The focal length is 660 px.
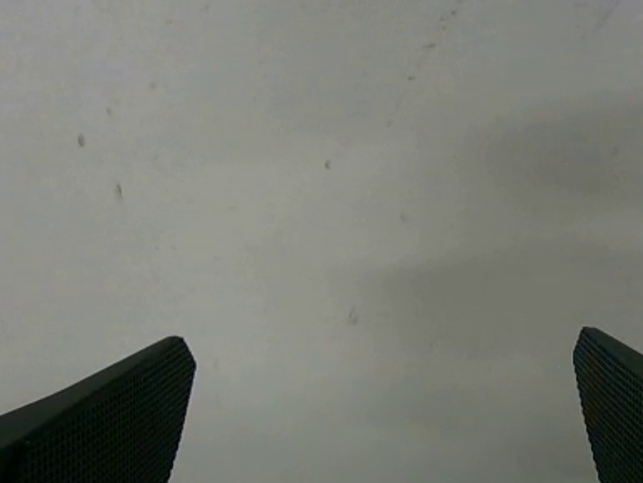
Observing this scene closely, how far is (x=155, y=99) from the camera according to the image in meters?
0.27

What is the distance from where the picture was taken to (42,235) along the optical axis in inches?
13.33

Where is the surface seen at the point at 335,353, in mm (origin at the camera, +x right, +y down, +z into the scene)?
(6, 46, 266)

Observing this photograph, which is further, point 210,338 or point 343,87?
point 210,338

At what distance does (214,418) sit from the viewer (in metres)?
0.32

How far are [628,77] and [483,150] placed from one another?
1.90 inches

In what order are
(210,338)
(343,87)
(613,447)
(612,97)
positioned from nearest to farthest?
(613,447)
(612,97)
(343,87)
(210,338)

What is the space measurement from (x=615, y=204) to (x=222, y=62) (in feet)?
0.48

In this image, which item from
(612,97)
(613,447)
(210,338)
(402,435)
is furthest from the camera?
(210,338)

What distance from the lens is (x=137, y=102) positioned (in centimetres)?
27.3

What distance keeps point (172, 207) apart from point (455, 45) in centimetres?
14.2

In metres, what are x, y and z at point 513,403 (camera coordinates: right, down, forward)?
(0.070, 0.059, 0.230)

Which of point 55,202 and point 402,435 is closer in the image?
point 402,435

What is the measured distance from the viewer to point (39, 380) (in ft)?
1.28

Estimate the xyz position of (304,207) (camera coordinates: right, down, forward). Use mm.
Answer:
(-6, -13, 248)

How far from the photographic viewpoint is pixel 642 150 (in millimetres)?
178

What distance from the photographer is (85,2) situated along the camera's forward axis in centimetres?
26.8

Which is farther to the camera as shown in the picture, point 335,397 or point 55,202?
point 55,202

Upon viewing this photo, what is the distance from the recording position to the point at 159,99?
26.6cm

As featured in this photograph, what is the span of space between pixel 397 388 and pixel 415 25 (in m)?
0.14

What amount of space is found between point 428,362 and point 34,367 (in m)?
0.25

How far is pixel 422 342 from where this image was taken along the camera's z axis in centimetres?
24.1

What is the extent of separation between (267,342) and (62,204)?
12.0 centimetres
